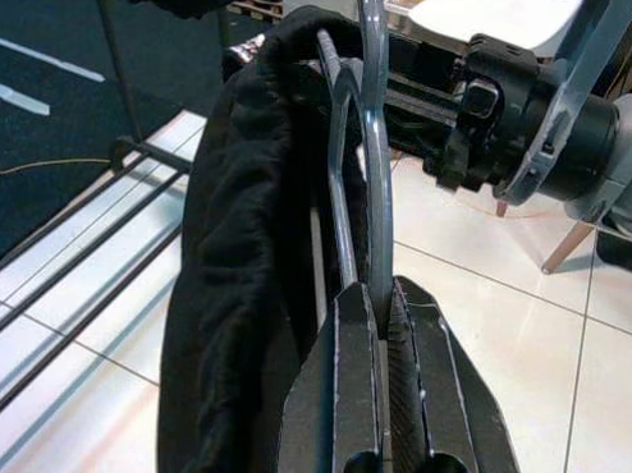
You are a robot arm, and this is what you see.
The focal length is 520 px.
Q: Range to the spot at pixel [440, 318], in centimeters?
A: Maybe 8.5 centimeters.
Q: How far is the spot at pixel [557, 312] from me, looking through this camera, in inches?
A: The camera is 45.8 inches from the spot at pixel [557, 312].
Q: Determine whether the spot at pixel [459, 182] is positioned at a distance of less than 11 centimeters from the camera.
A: No.
